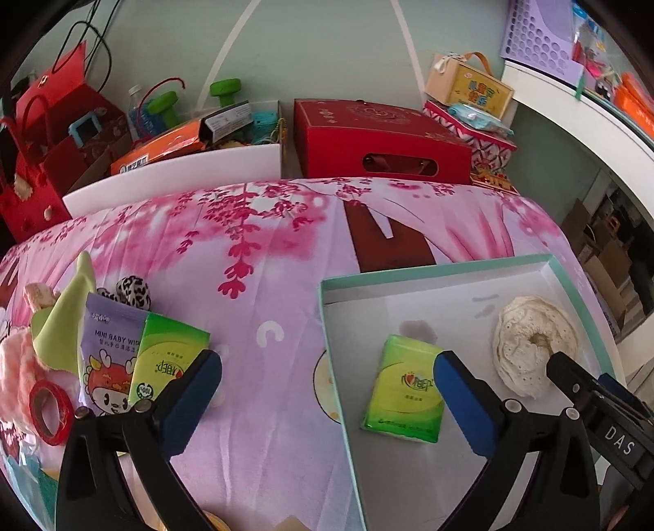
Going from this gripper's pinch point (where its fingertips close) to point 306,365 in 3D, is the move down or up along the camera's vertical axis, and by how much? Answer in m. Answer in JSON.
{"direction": "down", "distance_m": 0.024}

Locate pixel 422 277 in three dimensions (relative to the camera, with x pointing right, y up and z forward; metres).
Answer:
(0.079, 0.003, 0.196)

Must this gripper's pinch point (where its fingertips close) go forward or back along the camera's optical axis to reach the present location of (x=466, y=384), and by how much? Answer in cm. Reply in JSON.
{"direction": "back", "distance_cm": 5.4}

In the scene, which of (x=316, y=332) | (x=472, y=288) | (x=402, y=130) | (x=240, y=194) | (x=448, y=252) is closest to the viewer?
(x=316, y=332)

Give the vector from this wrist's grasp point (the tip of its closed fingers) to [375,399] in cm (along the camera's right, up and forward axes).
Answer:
(2.9, -3.4, 0.3)

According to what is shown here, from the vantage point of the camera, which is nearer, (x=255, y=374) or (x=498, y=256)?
(x=255, y=374)

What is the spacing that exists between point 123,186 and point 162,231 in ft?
0.51

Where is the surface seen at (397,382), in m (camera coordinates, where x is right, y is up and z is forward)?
(0.043, -0.061, 0.138)

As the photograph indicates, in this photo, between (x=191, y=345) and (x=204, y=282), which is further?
(x=204, y=282)

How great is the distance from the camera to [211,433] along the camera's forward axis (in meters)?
0.13

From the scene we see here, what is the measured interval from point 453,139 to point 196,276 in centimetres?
50.9

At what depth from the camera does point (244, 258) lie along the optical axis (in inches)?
8.65

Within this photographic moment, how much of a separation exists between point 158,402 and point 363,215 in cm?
25.4

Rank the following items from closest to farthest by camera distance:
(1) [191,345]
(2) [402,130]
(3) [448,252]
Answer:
(1) [191,345] → (3) [448,252] → (2) [402,130]

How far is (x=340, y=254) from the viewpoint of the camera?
0.23 meters

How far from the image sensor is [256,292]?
20.0 cm

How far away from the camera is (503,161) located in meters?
0.47

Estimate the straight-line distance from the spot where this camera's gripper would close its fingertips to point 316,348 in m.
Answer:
0.05

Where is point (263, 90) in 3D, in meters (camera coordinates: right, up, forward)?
(-0.147, 0.449, 0.454)

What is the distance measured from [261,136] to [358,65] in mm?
307

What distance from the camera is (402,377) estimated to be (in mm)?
140

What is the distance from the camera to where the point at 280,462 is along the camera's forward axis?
0.407 ft

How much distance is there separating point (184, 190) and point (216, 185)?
49 millimetres

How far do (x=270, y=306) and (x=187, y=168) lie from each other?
0.810ft

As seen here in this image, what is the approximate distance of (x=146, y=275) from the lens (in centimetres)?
19.9

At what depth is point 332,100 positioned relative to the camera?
18.77 inches
